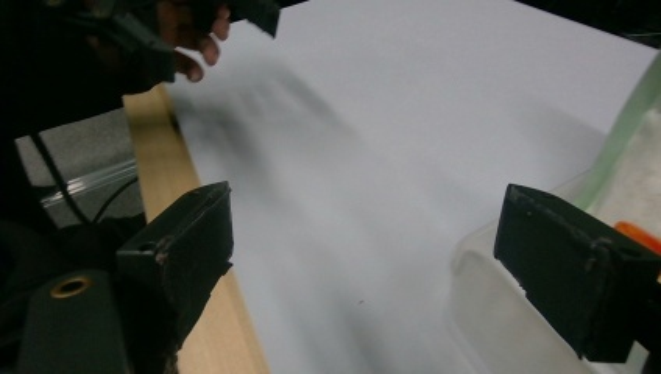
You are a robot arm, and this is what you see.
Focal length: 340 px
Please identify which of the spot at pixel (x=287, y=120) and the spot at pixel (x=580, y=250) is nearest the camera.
the spot at pixel (x=580, y=250)
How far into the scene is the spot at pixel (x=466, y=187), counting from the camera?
10.7 inches
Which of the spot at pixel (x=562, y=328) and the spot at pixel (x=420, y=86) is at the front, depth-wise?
the spot at pixel (x=562, y=328)
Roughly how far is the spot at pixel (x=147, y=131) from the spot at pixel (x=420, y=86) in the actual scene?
12.4 inches
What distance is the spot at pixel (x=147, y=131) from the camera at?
15.3 inches
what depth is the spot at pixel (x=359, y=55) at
17.2 inches
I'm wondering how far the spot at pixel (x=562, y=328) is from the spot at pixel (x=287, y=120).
12.5 inches
